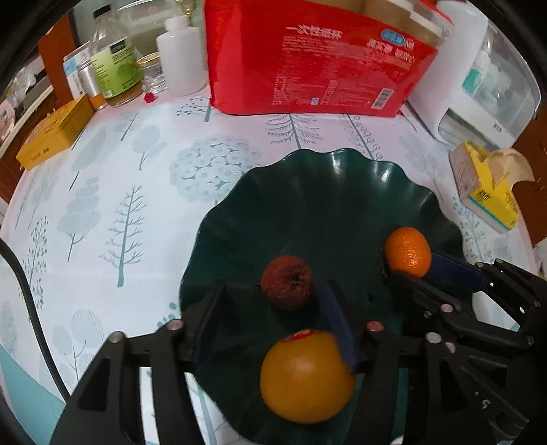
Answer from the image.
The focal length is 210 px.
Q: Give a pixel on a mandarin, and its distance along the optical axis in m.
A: x=407, y=253, 0.120 m
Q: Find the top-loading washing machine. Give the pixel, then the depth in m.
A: I can't find the top-loading washing machine in this picture.
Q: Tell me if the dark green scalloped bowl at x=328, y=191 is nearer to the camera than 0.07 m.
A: No
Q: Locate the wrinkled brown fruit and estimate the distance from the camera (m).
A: x=286, y=281, 0.113 m
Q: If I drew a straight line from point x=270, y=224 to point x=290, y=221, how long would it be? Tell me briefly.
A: About 0.015 m apart.
